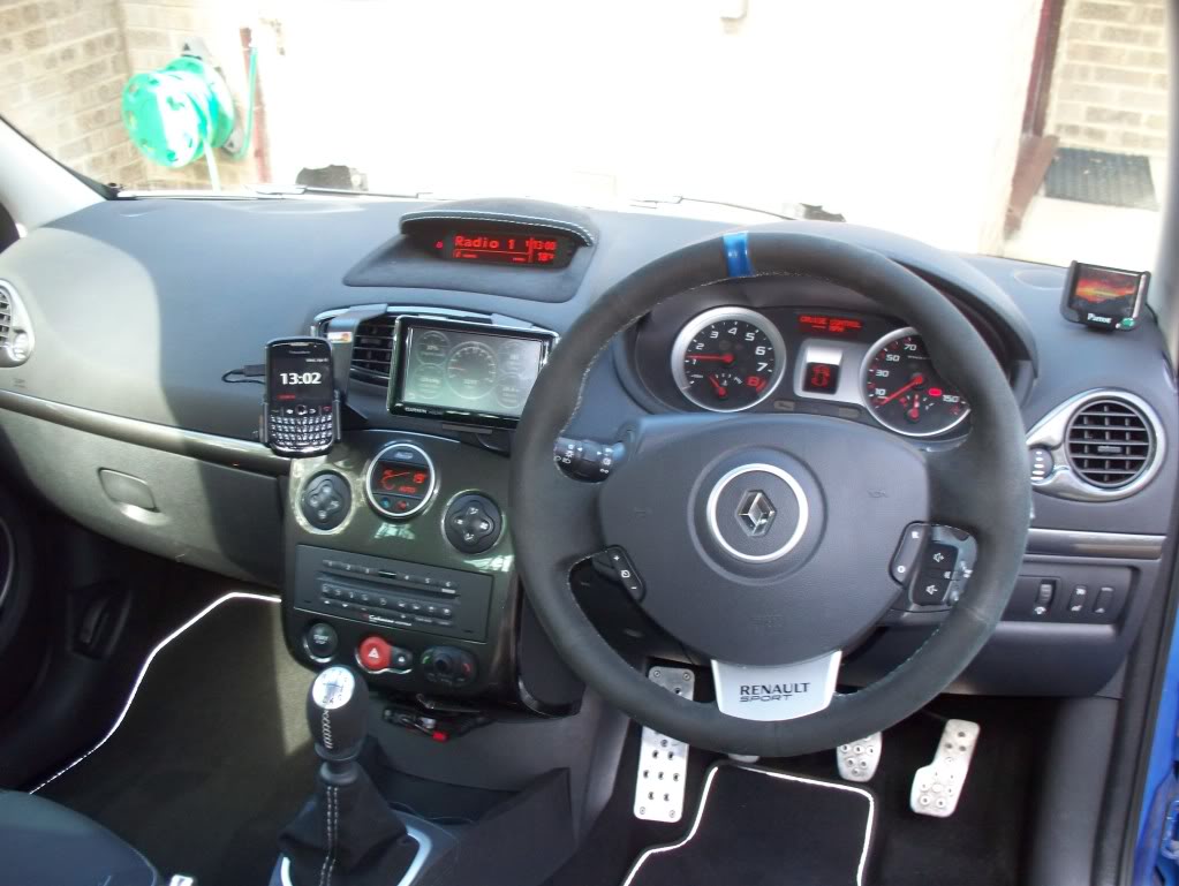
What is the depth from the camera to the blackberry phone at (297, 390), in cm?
110.7
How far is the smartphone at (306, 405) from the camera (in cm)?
112.2
